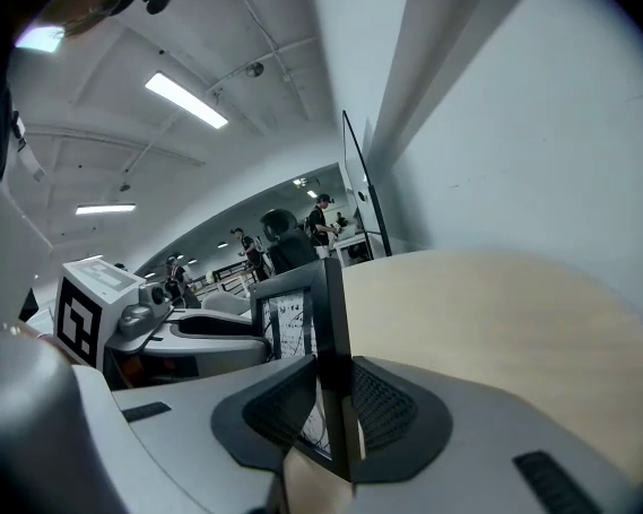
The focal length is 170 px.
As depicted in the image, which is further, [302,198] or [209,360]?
[302,198]

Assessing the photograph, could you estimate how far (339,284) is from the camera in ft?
0.356

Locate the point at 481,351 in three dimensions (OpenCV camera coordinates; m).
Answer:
(0.196, 0.114, 0.136)

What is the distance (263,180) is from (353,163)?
219.9cm

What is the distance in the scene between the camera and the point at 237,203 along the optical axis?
314.4cm

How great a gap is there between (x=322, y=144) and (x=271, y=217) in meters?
2.487

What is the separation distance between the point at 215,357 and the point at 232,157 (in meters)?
3.792

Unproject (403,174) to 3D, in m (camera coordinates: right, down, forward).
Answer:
(0.576, -0.600, 1.073)

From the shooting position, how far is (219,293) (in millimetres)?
1281

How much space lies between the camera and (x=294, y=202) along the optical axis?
431.4cm

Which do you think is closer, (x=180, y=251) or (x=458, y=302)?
(x=458, y=302)

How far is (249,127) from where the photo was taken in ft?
8.167

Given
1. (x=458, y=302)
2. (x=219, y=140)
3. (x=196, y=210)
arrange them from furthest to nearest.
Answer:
1. (x=196, y=210)
2. (x=219, y=140)
3. (x=458, y=302)

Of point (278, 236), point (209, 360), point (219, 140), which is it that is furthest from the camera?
point (219, 140)

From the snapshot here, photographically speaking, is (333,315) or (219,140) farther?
(219,140)

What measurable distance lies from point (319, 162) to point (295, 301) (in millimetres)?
3148

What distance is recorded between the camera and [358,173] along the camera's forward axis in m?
1.222

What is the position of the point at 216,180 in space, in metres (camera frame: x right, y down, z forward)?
(-2.112, -1.561, 3.022)

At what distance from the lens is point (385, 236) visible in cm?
103.2

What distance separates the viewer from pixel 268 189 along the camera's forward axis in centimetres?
301.6

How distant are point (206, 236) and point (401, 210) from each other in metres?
5.252

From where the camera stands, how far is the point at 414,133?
2.386ft

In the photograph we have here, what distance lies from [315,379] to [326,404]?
22 millimetres
